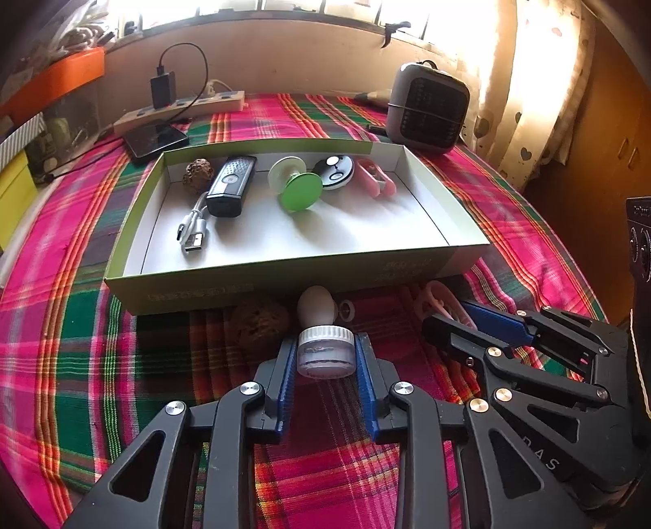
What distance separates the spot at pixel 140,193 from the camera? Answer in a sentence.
Relative to the camera, the spot at pixel 140,193 sits at a depth of 5.2 inches.
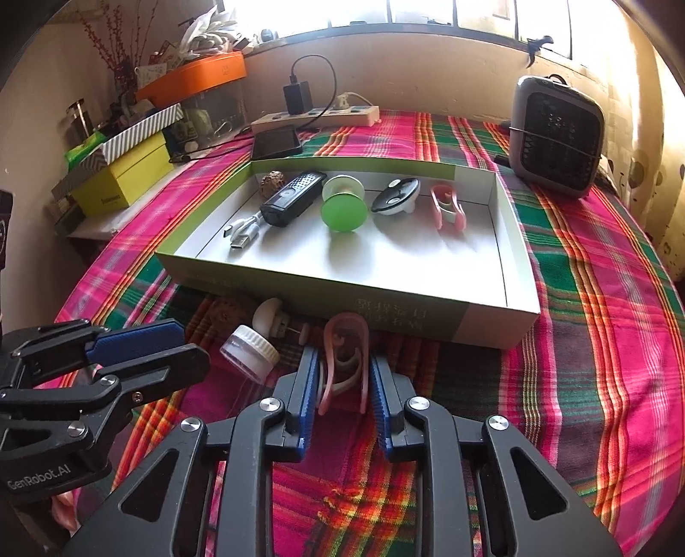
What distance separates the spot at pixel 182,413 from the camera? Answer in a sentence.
Relative to the camera, the spot at pixel 182,413 sits at a depth of 4.7 inches.
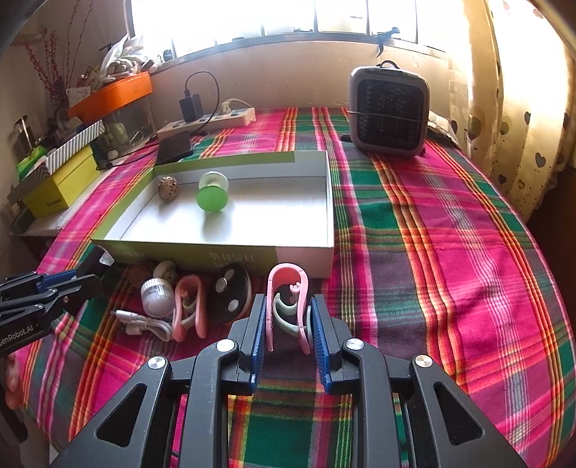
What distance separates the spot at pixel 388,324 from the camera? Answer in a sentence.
Relative to the camera, the spot at pixel 388,324 sits at a depth of 5.3 inches.
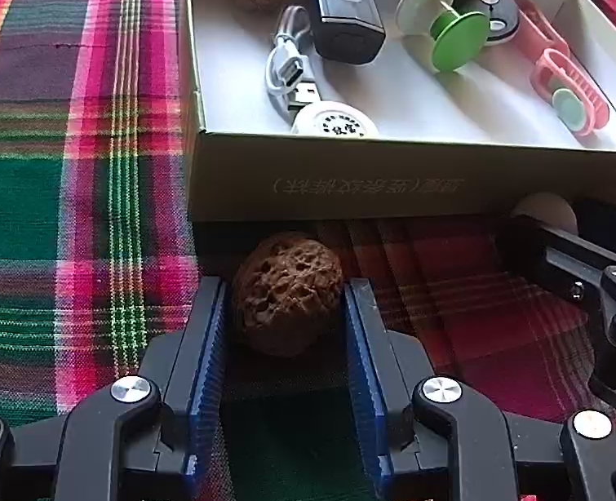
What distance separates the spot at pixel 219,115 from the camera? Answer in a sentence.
Relative to the camera, the spot at pixel 219,115 sits at a depth of 6.4 inches.
